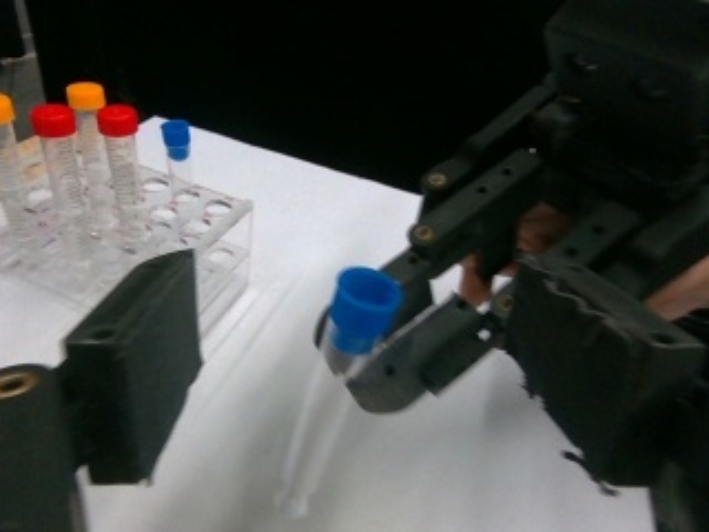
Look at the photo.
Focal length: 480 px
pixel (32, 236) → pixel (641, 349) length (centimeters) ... 33.2
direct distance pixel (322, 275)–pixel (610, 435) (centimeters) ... 30.7
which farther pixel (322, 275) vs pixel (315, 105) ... pixel (315, 105)
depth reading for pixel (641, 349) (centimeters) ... 6.8
